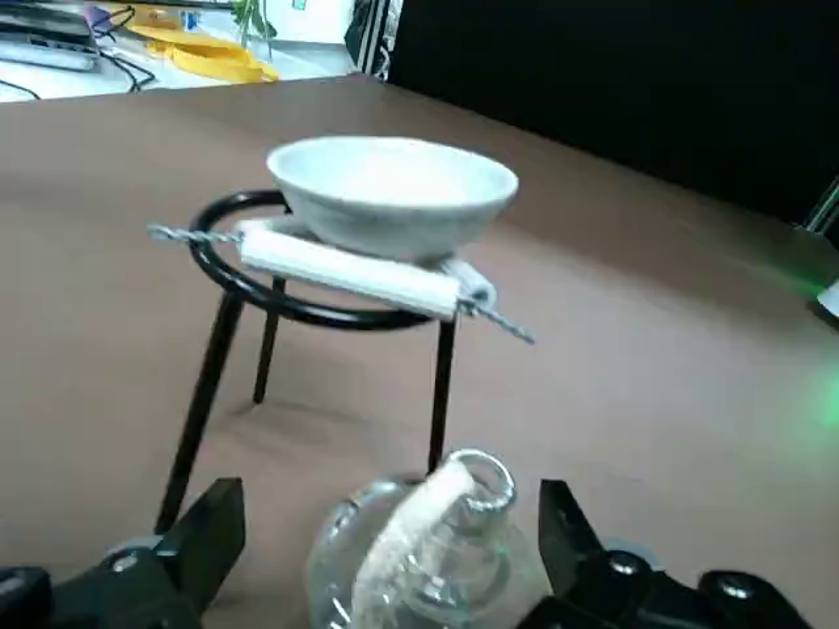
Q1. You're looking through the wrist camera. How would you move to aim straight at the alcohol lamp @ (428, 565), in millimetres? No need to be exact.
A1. 10 mm to the right, 9 mm down.

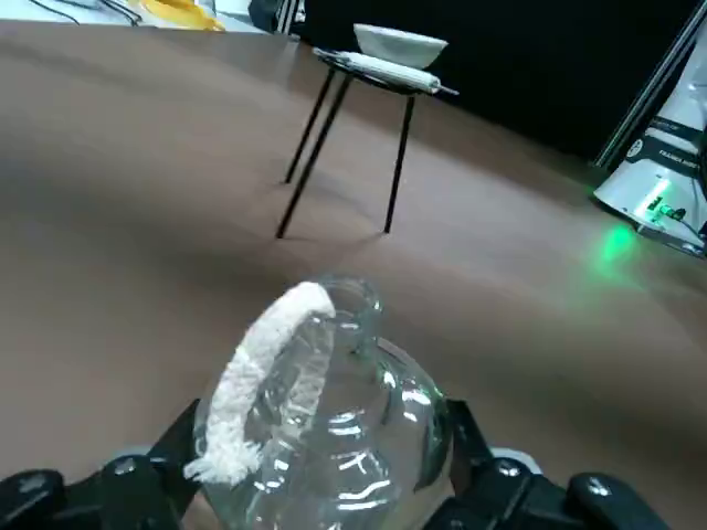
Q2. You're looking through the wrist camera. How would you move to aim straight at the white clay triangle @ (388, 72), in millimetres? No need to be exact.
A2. 28 mm to the right, 165 mm up.

